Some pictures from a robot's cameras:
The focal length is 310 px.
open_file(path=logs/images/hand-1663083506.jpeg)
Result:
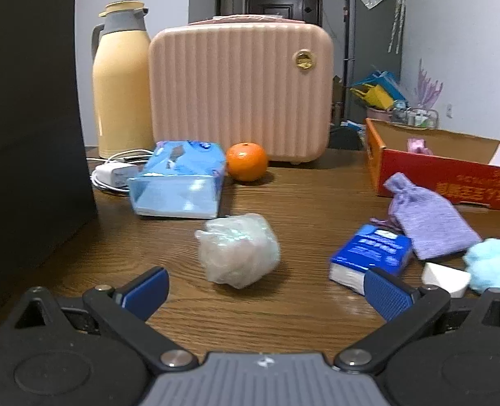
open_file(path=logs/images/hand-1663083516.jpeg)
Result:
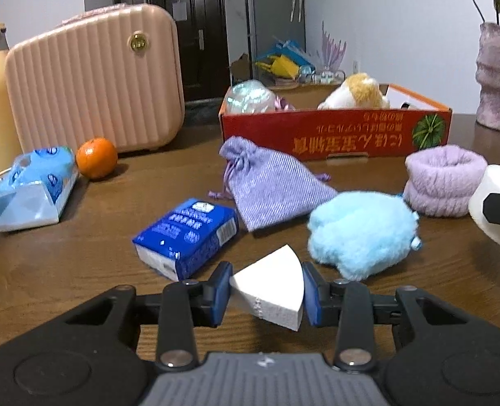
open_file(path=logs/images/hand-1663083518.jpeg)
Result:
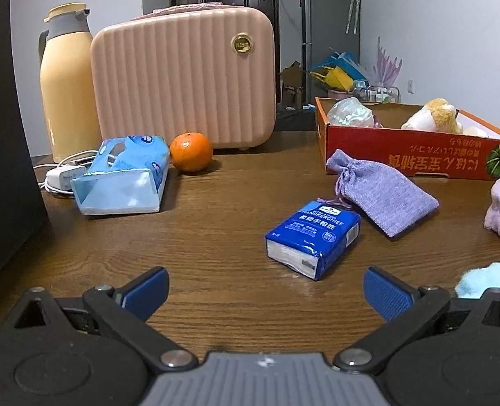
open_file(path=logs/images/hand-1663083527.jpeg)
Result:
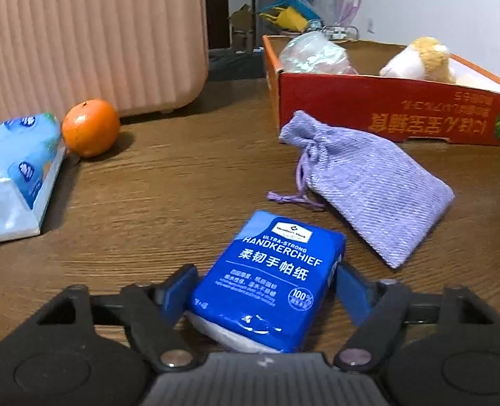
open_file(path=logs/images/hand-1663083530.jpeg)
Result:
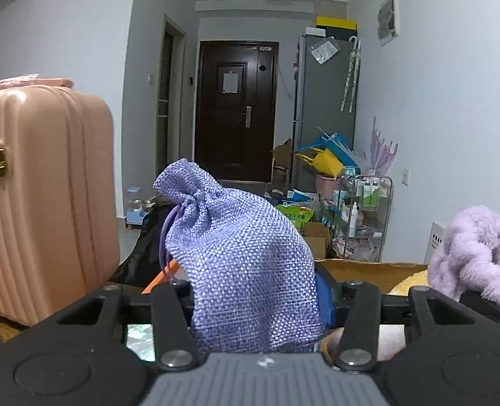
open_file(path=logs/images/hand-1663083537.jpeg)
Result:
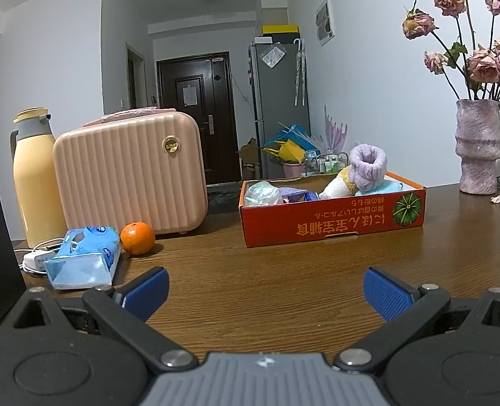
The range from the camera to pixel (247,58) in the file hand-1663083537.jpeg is 455.6 cm.
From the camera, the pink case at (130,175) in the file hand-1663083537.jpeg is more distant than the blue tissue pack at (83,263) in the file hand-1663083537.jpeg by 15.9 cm.
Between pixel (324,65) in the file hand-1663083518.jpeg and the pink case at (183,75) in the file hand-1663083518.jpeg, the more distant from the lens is pixel (324,65) in the file hand-1663083518.jpeg.
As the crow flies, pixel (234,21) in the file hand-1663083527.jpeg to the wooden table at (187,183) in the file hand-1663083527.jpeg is 437.7 cm.
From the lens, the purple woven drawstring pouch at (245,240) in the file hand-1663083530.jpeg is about 12.7 cm away.
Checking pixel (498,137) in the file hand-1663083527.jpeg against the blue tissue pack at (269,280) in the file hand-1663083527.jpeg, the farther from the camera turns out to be pixel (498,137) in the file hand-1663083527.jpeg.
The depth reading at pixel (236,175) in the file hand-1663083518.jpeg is 42.5 cm.
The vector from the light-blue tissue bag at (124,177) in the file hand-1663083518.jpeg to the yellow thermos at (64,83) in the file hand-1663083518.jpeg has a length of 30.1 cm.
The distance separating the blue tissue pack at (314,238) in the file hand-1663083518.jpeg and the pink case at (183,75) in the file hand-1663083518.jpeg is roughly 33.7 cm.
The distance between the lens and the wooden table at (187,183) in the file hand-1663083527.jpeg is 24.4 cm.
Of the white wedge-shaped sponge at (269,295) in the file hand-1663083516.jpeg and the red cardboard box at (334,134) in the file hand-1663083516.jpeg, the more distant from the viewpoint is the red cardboard box.
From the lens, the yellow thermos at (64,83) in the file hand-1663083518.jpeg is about 44.9 cm away.
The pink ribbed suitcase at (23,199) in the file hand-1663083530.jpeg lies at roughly 19.2 cm from the camera.
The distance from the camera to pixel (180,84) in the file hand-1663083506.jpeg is 46.6 cm.
